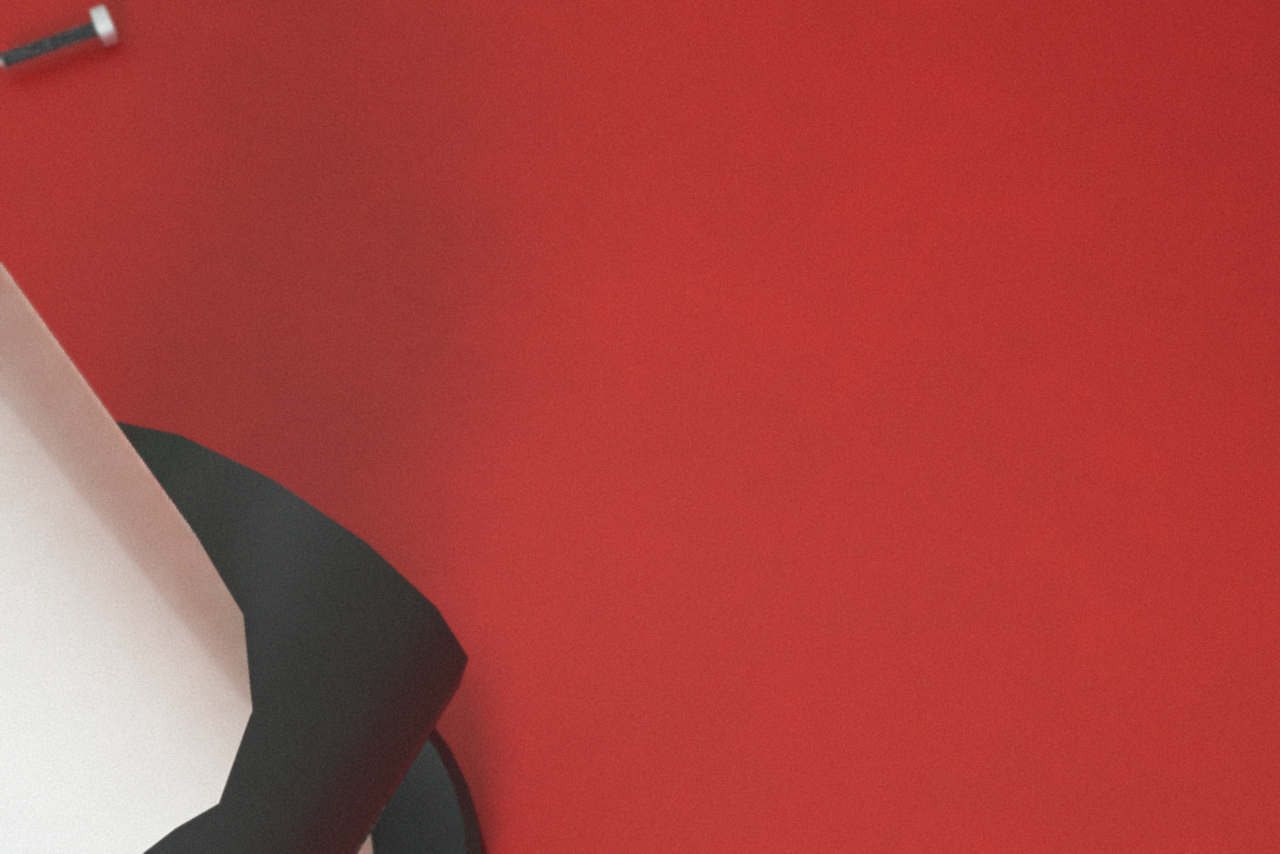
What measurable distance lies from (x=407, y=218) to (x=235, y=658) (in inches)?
12.18

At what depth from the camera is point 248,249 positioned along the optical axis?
59.0 cm

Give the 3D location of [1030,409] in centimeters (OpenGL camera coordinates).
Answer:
(13.7, 0.6, -55.4)

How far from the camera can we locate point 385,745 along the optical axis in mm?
348

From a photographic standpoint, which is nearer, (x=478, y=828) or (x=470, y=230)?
(x=478, y=828)

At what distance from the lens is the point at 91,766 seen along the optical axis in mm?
277

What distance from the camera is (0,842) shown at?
0.920ft

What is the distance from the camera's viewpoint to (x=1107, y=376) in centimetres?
56.1

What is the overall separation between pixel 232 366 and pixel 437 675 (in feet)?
0.788

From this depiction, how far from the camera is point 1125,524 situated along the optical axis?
531mm

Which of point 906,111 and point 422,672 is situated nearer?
point 422,672

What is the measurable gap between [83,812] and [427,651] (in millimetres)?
89

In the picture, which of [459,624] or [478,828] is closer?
[478,828]

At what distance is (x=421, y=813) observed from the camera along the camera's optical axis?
44.6 centimetres

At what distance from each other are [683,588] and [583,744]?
0.204 feet

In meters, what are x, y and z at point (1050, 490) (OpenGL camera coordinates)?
(0.140, -0.022, -0.538)

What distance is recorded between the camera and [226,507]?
332 mm

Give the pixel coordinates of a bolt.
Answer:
[64,39]
